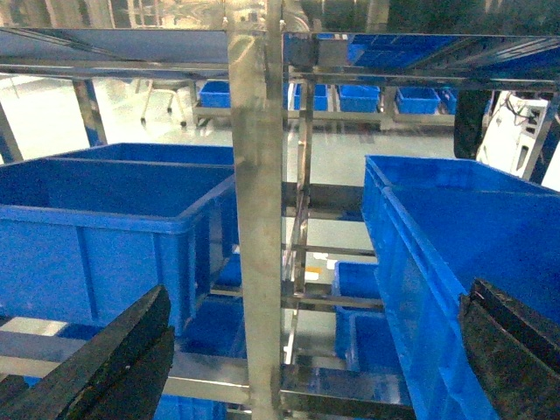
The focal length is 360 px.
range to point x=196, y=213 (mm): 447
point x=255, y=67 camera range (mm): 237
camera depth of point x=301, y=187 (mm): 1082
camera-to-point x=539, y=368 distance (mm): 71
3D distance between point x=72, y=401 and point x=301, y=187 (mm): 1030
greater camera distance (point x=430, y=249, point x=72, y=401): point x=430, y=249
